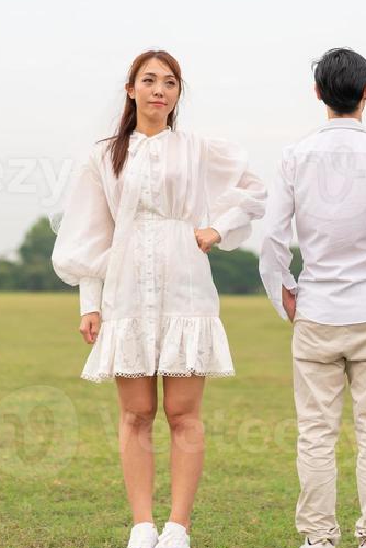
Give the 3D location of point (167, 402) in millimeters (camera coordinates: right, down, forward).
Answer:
(-62, 509, 4837)

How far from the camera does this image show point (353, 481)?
22.1ft

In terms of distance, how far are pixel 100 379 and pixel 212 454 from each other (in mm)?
3070

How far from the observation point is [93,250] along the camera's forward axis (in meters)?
4.86

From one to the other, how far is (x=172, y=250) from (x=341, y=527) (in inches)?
68.2

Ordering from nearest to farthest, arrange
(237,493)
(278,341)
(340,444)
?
(237,493), (340,444), (278,341)

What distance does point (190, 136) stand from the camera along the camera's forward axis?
4820 millimetres

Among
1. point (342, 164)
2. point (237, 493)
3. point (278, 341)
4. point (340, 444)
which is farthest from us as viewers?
point (278, 341)

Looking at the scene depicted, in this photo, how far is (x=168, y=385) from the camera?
483 centimetres

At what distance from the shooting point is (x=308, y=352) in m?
4.65

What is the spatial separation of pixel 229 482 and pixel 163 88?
279 centimetres

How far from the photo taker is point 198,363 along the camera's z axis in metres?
4.69

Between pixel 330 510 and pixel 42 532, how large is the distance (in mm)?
1462

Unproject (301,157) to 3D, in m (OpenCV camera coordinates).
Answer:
(0.46, -0.45, 4.61)

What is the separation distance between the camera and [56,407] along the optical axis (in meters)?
10.5

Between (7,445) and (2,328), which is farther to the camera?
(2,328)

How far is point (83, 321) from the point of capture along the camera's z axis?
15.9ft

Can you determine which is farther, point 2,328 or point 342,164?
point 2,328

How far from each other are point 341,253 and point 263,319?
1760cm

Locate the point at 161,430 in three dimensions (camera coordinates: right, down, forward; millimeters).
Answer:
(-153, 1134, 8900)

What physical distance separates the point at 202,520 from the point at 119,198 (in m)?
1.75

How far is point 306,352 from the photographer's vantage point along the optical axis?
4.65 metres
